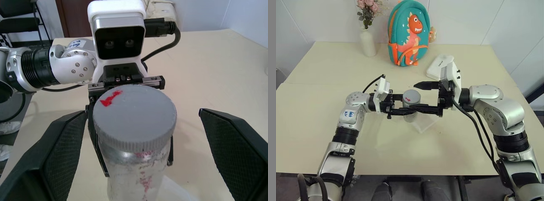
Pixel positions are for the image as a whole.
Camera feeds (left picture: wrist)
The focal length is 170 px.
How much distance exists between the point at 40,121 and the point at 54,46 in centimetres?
17.4

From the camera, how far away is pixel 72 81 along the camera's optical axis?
23.0 cm

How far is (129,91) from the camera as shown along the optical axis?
3.95 inches

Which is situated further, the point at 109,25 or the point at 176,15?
the point at 176,15

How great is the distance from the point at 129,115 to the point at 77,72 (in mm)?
156

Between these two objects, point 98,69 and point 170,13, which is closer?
point 98,69

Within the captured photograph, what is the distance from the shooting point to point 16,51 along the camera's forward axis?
0.718 feet

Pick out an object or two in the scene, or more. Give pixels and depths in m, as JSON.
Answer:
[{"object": "seated lid", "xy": [134, 115], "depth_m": 0.086}]

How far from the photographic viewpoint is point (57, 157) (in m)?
0.064

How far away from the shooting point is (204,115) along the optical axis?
98mm

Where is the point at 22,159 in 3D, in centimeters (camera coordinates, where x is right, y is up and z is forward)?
(-3.9, -2.2, 5.8)

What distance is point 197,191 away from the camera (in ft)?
0.759

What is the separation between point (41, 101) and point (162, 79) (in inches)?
12.23

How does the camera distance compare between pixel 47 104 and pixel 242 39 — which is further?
pixel 242 39

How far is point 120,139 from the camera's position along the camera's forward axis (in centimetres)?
7.4

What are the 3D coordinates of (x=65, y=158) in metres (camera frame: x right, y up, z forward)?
(-0.028, -0.026, 0.071)

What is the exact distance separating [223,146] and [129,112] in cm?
4.8

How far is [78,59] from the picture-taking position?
0.211 metres
